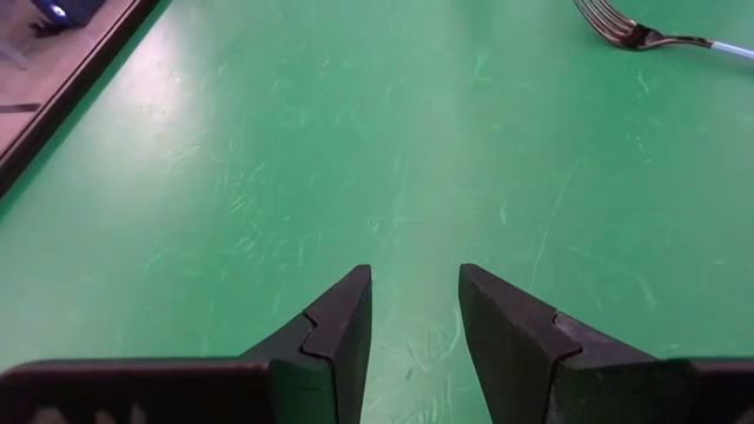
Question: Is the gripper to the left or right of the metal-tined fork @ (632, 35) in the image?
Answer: Left

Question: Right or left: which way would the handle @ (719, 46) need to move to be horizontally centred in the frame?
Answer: Left

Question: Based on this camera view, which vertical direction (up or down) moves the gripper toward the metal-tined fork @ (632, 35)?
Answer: Up

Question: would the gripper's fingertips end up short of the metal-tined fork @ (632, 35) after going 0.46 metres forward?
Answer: No

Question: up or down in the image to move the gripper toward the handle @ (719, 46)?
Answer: Up

